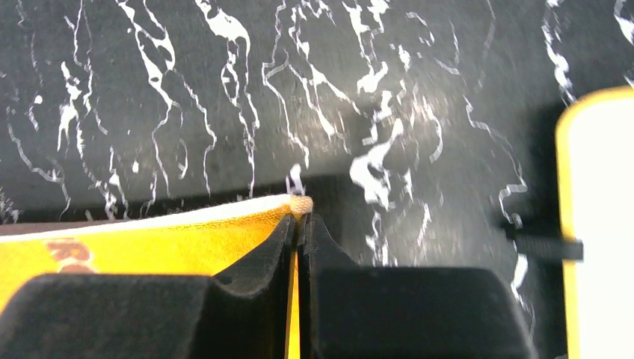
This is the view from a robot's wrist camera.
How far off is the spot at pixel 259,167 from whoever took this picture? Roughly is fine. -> 0.23 m
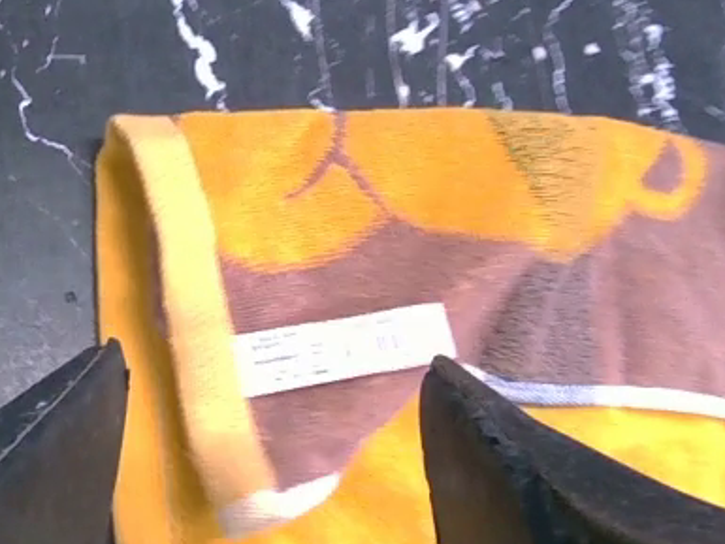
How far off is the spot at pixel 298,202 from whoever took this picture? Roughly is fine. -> 0.24 m
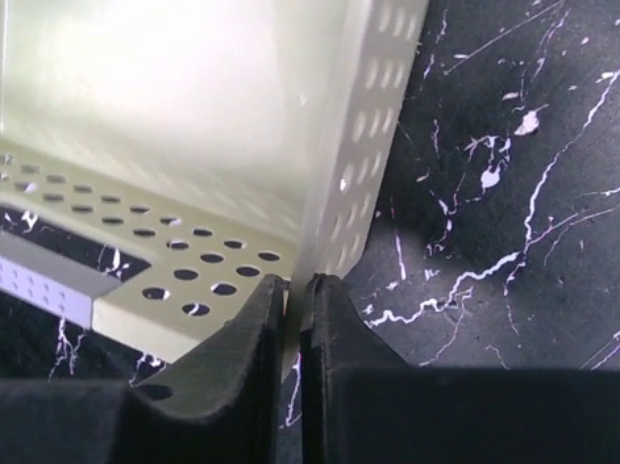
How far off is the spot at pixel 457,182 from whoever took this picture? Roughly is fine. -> 0.20 m
